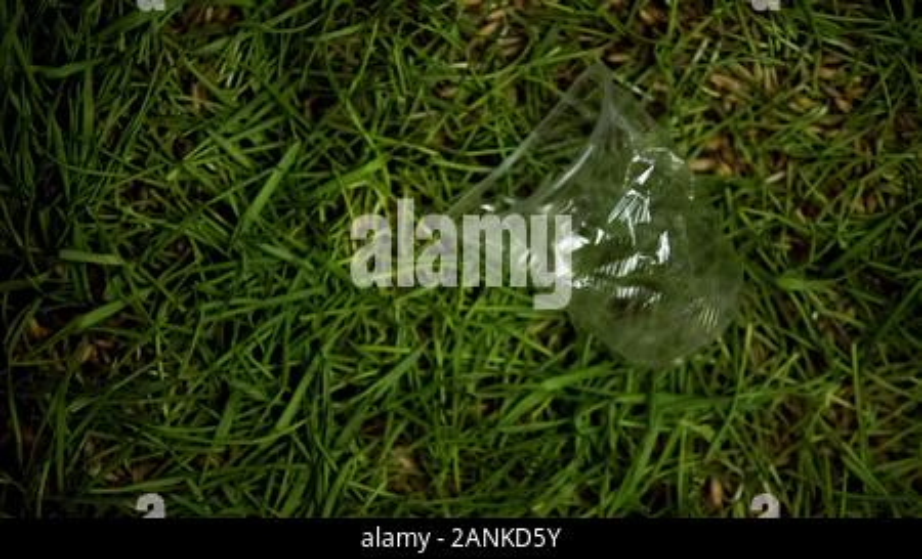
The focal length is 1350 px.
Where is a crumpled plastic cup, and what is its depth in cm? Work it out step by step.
Pixel: (621, 224)
Endpoints: (550, 113), (699, 347)
Size in pixels = sqrt((699 - 550)^2 + (347 - 113)^2) = 277 px
Real size: about 9.5 cm
Distance from the camera = focal length * real size / size in pixels = 1350 * 9.5 / 277 = 46.3 cm
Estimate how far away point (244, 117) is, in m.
0.460
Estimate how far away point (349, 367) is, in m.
0.457
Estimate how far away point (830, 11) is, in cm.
47.0
